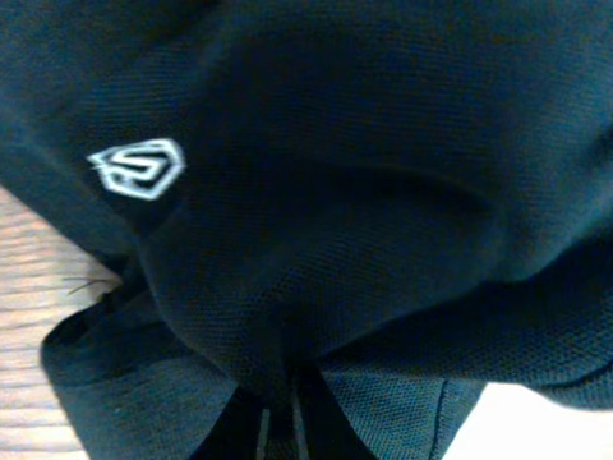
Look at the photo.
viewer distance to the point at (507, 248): 12 centimeters
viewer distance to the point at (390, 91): 11 centimeters
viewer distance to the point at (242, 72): 11 centimeters
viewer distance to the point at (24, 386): 13 centimeters
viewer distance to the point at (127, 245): 12 centimeters
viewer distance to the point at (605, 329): 11 centimeters
